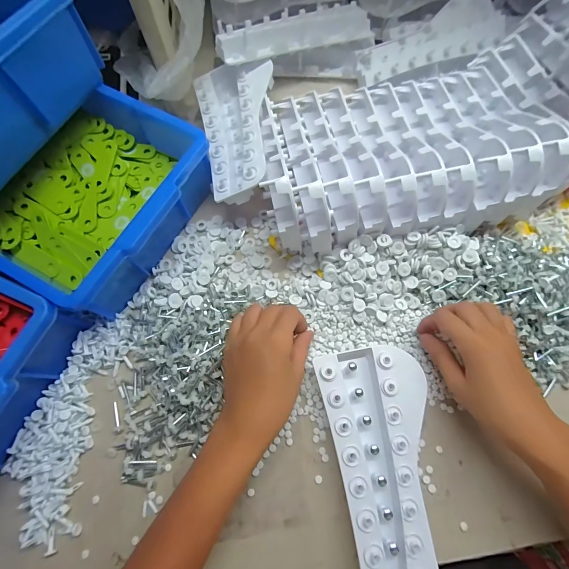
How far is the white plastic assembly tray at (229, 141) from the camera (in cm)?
41.1
